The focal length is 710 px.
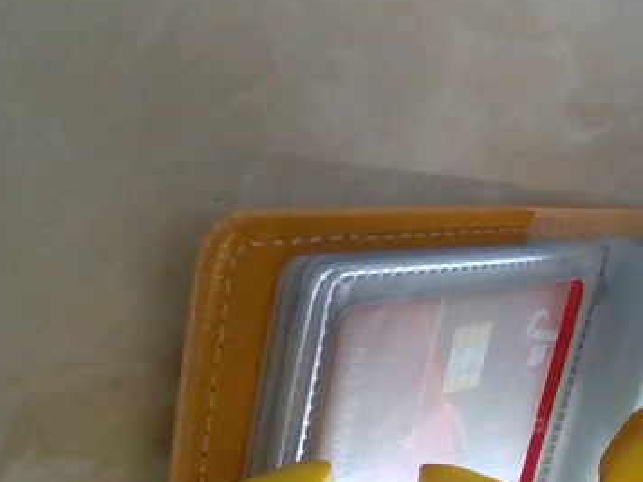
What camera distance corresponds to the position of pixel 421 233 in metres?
0.10

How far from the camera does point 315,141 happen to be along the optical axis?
9.3 centimetres

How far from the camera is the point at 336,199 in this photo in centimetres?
9.8

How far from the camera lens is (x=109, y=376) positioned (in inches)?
3.47

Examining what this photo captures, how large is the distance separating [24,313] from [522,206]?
0.255 ft

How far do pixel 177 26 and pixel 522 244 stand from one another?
6.6 centimetres

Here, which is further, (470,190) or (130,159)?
(470,190)

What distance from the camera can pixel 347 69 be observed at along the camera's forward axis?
0.304 ft

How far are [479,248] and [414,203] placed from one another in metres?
0.01

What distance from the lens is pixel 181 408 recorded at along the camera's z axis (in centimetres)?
8.9

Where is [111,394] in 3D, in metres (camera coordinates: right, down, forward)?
(-0.026, 0.019, 0.089)

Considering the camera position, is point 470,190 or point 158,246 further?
point 470,190

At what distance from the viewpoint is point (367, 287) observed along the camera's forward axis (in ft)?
0.30

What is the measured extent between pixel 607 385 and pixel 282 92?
0.279 feet

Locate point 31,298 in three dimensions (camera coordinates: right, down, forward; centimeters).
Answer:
(-3.2, 0.6, 8.1)

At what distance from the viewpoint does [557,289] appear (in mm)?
116

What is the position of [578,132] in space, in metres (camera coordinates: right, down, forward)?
(0.045, -0.019, 0.120)

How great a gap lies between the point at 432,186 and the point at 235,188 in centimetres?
3.2

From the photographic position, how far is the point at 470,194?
0.11 metres

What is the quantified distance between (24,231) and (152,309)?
0.02 metres

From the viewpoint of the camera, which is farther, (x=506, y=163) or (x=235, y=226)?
(x=506, y=163)
